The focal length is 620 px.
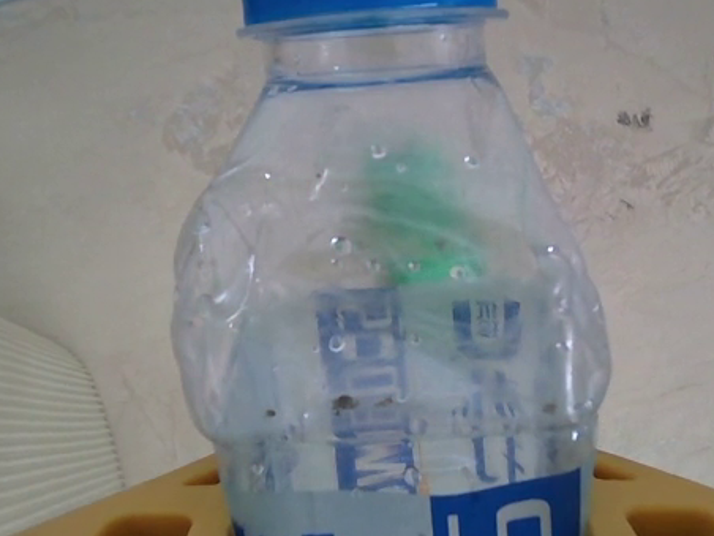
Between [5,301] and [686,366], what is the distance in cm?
47.1

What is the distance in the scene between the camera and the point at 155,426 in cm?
40.4

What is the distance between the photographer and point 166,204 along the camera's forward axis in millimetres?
435

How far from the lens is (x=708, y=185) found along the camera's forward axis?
1.528 ft

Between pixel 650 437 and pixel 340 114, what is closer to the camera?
pixel 340 114

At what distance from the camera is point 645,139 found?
471 millimetres

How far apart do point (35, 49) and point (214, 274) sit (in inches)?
18.26

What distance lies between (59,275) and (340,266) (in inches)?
15.73

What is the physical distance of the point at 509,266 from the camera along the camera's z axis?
0.070 meters

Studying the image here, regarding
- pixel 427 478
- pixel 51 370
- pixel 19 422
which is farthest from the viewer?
pixel 51 370

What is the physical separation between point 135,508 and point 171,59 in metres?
0.440

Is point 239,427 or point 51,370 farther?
point 51,370

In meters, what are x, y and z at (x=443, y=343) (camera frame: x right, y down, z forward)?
(0.009, 0.008, 0.067)

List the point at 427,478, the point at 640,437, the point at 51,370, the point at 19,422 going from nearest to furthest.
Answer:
1. the point at 427,478
2. the point at 19,422
3. the point at 51,370
4. the point at 640,437

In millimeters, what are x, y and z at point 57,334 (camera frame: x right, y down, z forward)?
(-193, 43, 413)

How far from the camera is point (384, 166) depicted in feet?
0.247

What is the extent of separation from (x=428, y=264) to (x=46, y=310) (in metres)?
0.405

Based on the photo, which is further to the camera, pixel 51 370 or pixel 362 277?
pixel 51 370

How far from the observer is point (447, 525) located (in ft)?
0.205

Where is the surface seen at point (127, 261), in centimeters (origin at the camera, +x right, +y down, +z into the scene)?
(-15.4, -0.5, 42.5)

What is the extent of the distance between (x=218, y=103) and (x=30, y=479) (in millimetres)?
276

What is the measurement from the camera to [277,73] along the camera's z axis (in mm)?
83

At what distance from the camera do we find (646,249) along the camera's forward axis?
45.1 centimetres
